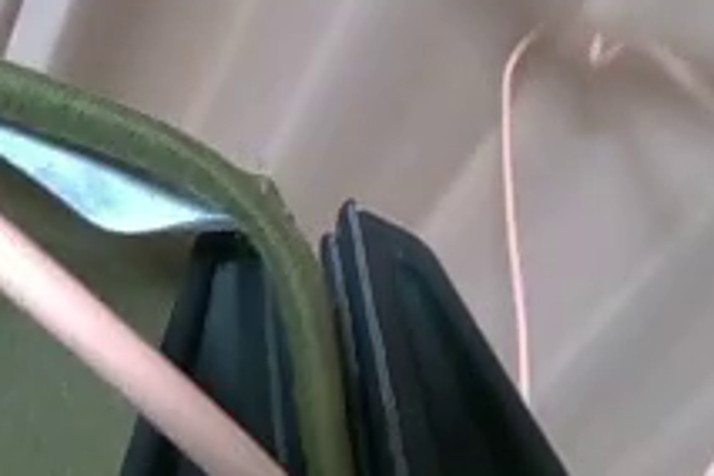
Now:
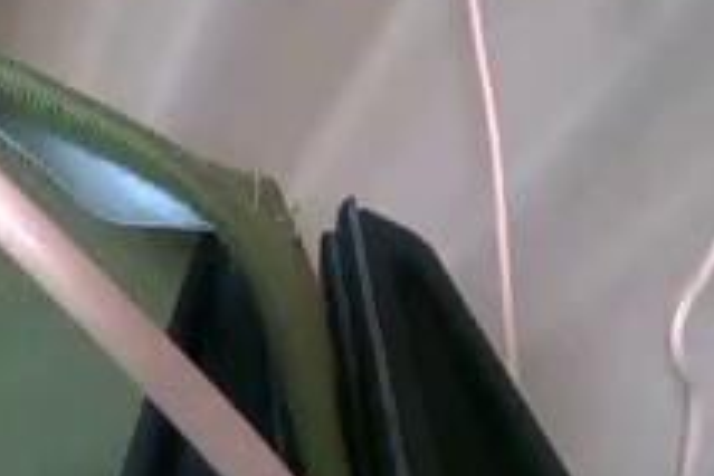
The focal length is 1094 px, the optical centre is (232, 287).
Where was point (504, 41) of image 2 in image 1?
[535, 246]
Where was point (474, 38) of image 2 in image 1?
[506, 241]
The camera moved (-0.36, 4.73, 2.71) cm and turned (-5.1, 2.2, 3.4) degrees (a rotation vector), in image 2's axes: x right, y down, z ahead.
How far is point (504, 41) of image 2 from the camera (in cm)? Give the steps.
Same point in image 1: (535, 246)
Lens distortion: small
Without the rotation = (535, 246) rotated by (5.1, -2.2, -3.4) degrees = (487, 132)
Parallax in y = 132 − 41 = 91 px
Pixels from centre = 132 − 287 = -155 px
Depth = (focal length × move down − pixels from centre × move ahead) ÷ parallax = (1094 × 4.73 − (-155) × 2.71) ÷ 91 = (5174.62 − (-420.05)) ÷ 91 = 5594.67 ÷ 91 = 61.5 cm
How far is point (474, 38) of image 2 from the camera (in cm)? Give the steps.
Same point in image 1: (506, 241)
Lens distortion: small
Without the rotation = (506, 241) rotated by (5.1, -2.2, -3.4) degrees = (458, 129)
Parallax in y = 129 − 38 = 91 px
Pixels from centre = 129 − 287 = -158 px
Depth = (focal length × move down − pixels from centre × move ahead) ÷ parallax = (1094 × 4.73 − (-158) × 2.71) ÷ 91 = (5174.62 − (-428.18)) ÷ 91 = 5602.8 ÷ 91 = 61.6 cm
